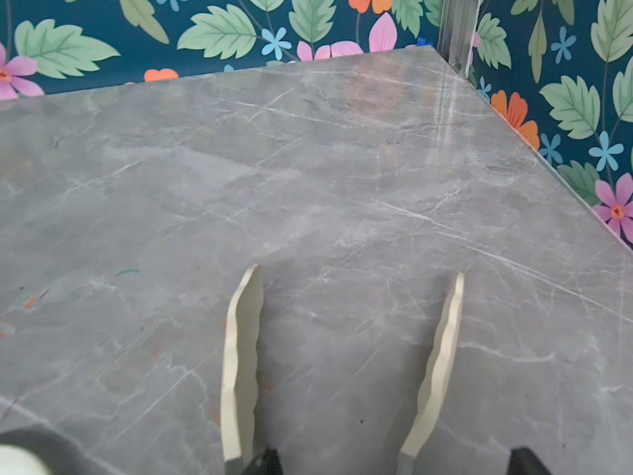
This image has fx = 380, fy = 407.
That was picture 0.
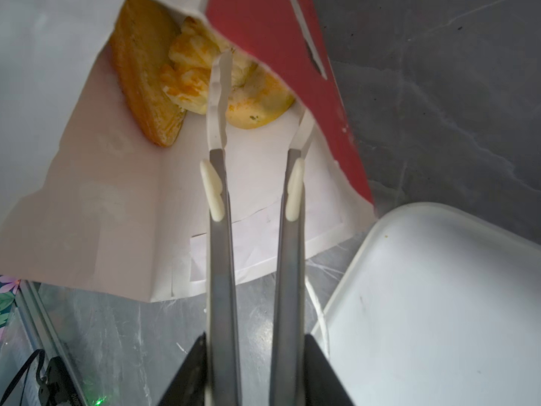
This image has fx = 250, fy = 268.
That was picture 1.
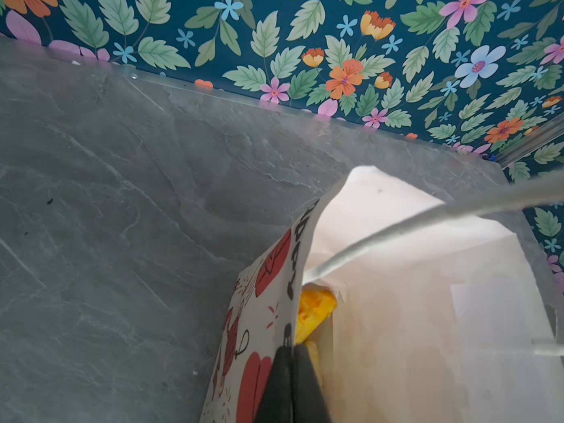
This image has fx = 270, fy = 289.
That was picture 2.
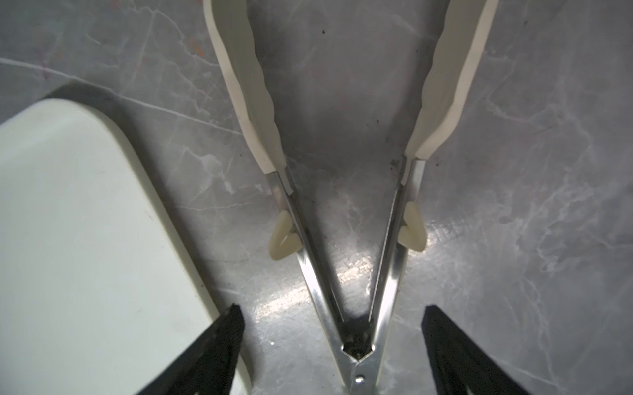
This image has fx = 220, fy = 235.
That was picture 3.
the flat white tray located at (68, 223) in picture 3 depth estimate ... 14.3 cm
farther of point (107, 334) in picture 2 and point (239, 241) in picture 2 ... point (239, 241) in picture 2
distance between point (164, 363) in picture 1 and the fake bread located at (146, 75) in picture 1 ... 29.2 cm
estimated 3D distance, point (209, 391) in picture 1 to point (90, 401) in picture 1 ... 40.5 cm
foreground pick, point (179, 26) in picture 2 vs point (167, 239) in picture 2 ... point (167, 239) in picture 2
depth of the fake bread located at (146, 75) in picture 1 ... 24.5 cm
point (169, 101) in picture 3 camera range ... 12.7 cm
